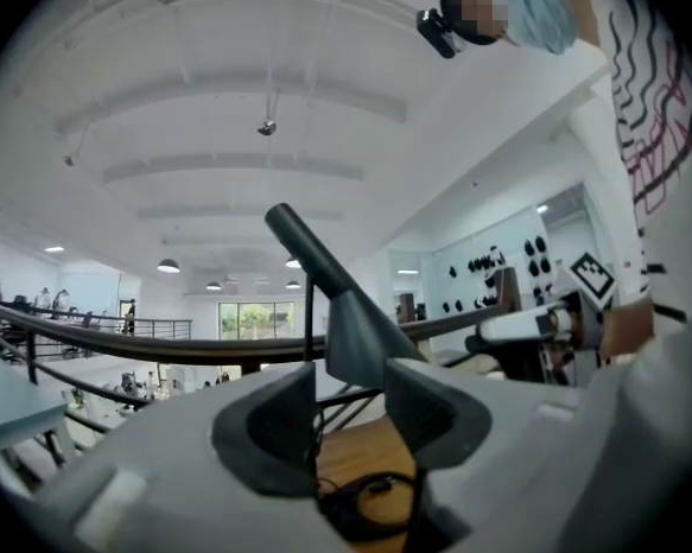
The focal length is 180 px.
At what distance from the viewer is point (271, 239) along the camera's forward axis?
219.48 inches

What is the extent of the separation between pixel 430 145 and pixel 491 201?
2.054 m

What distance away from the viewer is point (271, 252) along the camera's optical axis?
19.715ft

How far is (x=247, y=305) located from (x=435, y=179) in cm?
762.6

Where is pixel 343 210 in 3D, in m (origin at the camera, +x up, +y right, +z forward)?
(1.883, -0.065, 4.924)

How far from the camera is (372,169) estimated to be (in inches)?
140.05

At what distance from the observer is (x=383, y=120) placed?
93.79 inches

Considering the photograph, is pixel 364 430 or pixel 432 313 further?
pixel 432 313

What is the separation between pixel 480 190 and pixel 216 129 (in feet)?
16.359

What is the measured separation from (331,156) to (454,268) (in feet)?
12.459

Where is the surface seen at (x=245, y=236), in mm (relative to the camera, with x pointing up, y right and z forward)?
(1259, -3199, 5165)

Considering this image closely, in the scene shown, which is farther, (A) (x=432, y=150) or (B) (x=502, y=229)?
(B) (x=502, y=229)

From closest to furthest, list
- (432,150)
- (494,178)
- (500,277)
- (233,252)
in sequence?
(500,277) → (432,150) → (494,178) → (233,252)

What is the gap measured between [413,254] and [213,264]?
23.200ft

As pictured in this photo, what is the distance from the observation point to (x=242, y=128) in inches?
86.95

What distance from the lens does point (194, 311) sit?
582.9 cm

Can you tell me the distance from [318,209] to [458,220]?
360.6cm

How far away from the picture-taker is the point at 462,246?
3806 mm

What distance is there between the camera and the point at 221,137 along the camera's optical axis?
2234 mm

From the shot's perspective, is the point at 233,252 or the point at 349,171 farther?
the point at 233,252

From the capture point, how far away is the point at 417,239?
4.615 meters

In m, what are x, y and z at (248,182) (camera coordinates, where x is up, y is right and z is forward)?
(2.074, -2.136, 3.373)

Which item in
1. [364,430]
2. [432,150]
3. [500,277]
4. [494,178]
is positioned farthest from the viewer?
[494,178]
